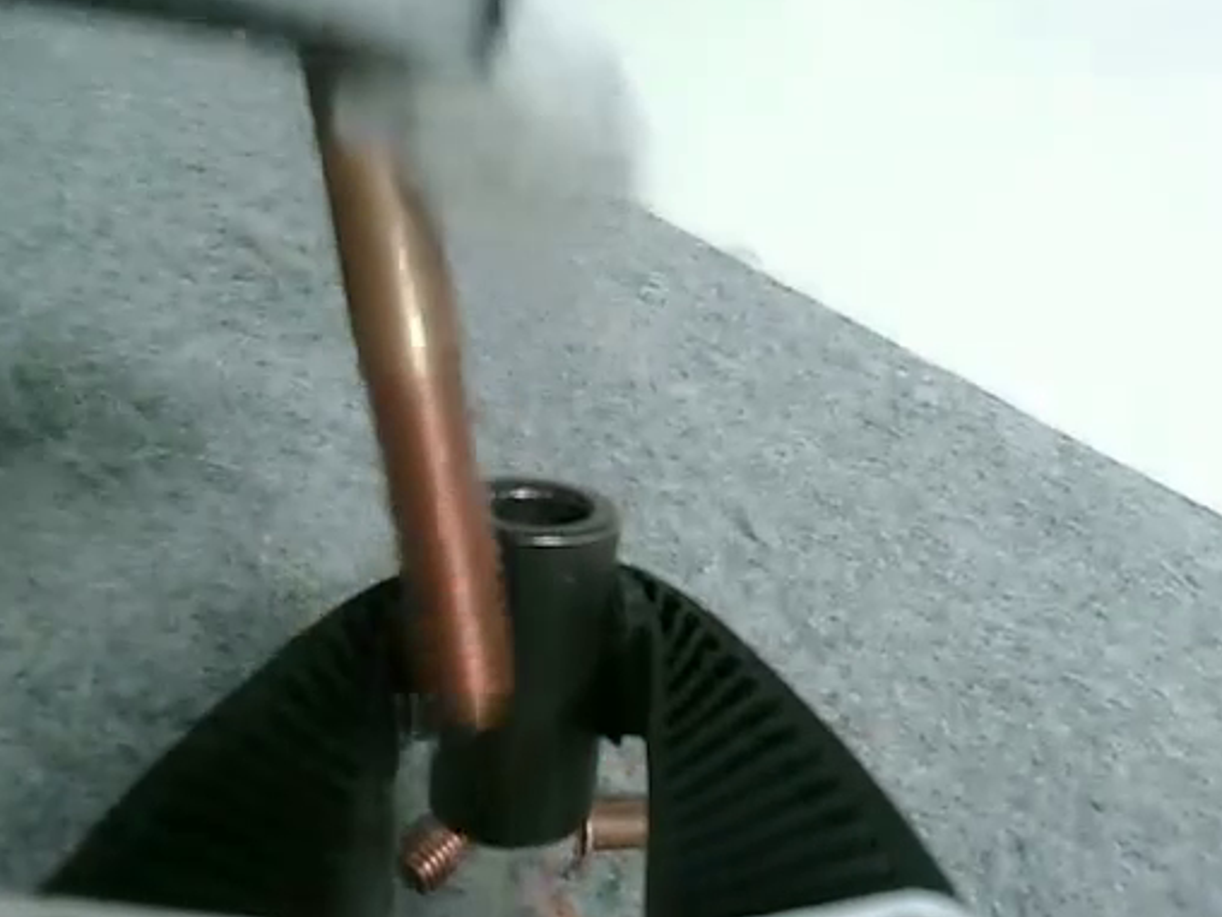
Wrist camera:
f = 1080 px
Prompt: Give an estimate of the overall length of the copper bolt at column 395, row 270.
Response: About 6.1 centimetres

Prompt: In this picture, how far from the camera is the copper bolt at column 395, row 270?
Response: About 11.1 centimetres

